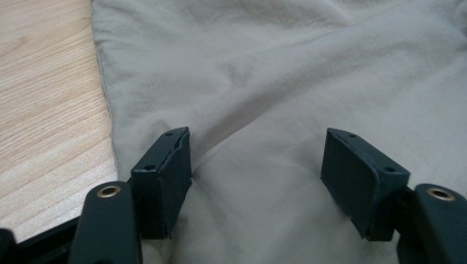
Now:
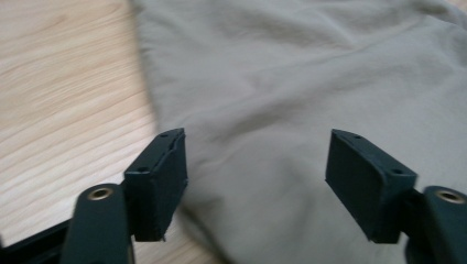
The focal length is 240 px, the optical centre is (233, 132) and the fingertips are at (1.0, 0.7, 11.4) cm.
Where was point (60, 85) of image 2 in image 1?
[13, 130]
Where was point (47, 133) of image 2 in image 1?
out of view
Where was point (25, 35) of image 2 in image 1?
out of view
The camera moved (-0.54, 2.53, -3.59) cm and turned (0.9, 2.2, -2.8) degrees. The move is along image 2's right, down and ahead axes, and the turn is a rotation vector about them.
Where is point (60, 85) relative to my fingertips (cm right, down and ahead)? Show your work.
Same point in image 1: (13, 130)
Lens distortion: small
With the camera's turn undone = (13, 130) rotated by (-0.9, -2.2, 2.8) degrees = (-4, 122)
Disparity in x = -4 - 60 = -64 px
Pixels from centre = -4 - 233 = -237 px
Depth = (focal length * move right - pixels from centre * move ahead) / disparity = (240 * (-0.54) - (-237) * (-3.59)) / (-64) = (-129.6 - 850.83) / (-64) = -980.43 / (-64) = 15.3 cm
Right of the camera: about -11.2 cm
Down from the camera: about -3.0 cm
From the fingertips = (right, down, depth) - fingertips = (-11.2, -3.0, 15.3) - (1.0, 0.7, 11.4) = (-12.2, -3.7, 3.9) cm
Between the fingers? no
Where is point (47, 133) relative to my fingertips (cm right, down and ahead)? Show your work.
Same point in image 1: out of view, so can't triangulate
Depth by eye: about 13.5 cm
Right of the camera = (x - centre x) * depth / focal length = (47 - 233) * 13.5 / 240 = -10.5 cm
Down from the camera = (y - centre y) * depth / focal length = (133 - 132) * 13.5 / 240 = 0.1 cm
From the fingertips = (right, down, depth) - fingertips = (-10.5, 0.1, 13.5) - (1.0, 0.7, 11.4) = (-11.5, -0.6, 2.1) cm
Between the fingers? no
